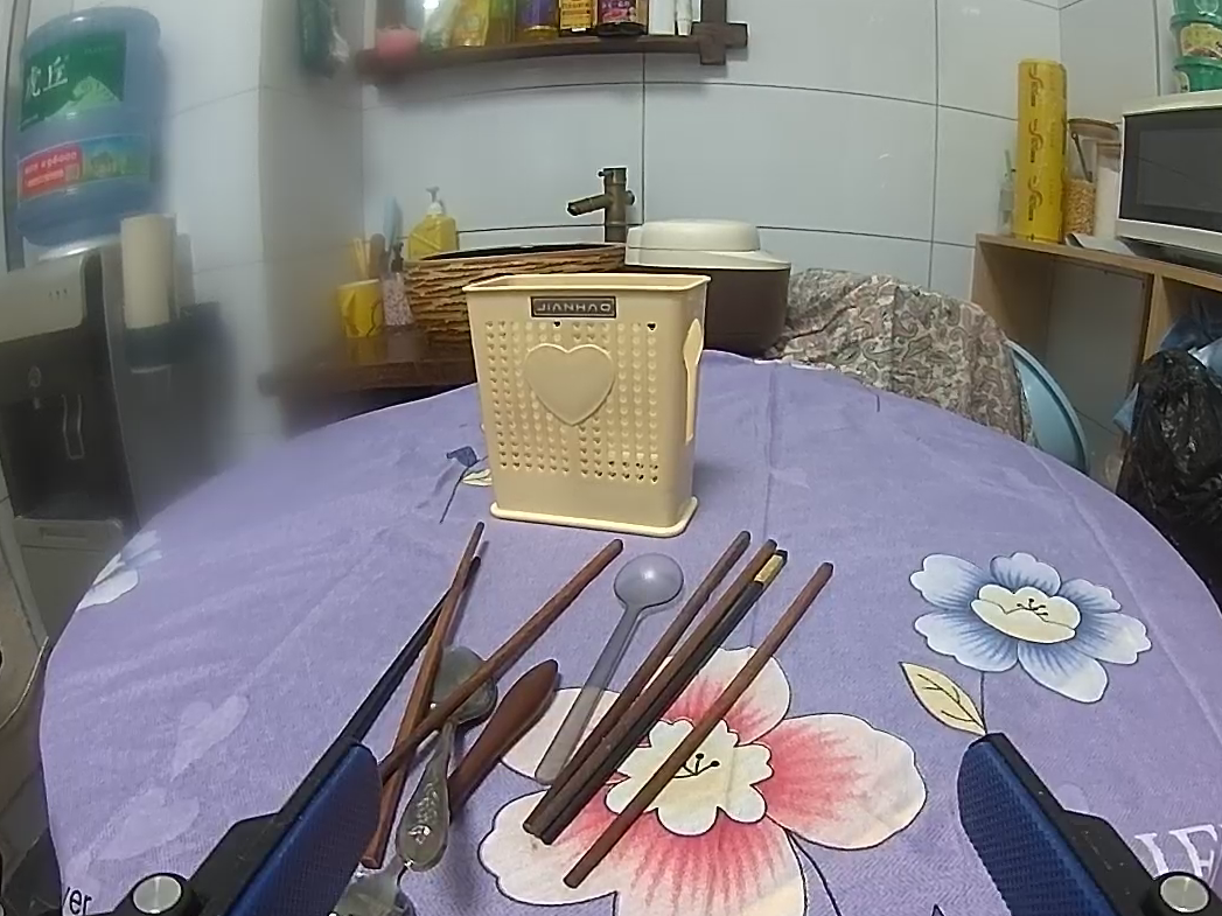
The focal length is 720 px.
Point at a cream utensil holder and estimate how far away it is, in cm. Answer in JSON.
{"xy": [589, 408], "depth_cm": 42.3}
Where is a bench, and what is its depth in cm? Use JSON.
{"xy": [1094, 257], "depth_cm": 87.8}
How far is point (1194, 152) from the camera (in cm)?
69.2
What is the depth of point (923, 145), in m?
1.237
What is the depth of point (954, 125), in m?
1.213
